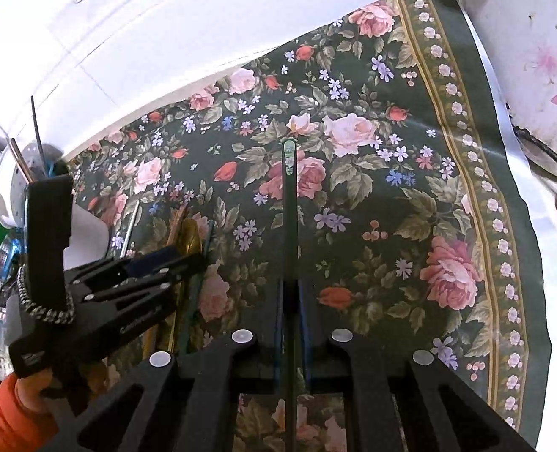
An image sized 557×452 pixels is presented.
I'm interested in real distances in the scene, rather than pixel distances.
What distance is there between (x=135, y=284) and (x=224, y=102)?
262mm

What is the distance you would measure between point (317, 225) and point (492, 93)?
19.4 cm

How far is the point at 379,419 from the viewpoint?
0.044 meters

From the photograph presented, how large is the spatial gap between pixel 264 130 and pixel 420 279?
22.0cm

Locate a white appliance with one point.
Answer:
[547, 47]

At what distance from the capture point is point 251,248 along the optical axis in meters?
0.216

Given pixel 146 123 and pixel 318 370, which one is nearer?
pixel 318 370

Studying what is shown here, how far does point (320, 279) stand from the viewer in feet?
0.614

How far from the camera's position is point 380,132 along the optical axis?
23.2 cm

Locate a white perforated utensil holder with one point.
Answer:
(17, 187)

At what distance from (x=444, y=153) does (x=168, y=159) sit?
0.321 m

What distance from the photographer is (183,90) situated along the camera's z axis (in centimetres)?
33.4

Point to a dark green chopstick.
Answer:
(289, 195)

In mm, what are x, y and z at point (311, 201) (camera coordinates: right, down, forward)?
(28, -21, 220)

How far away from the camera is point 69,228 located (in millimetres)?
107

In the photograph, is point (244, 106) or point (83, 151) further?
point (83, 151)

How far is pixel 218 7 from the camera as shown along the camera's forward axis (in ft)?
0.754

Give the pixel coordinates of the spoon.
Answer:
[191,238]

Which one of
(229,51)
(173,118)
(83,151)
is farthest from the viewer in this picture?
(83,151)

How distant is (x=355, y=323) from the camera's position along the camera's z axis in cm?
16.8

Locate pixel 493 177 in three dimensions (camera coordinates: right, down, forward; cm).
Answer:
(19.5, -4.3, 17.4)
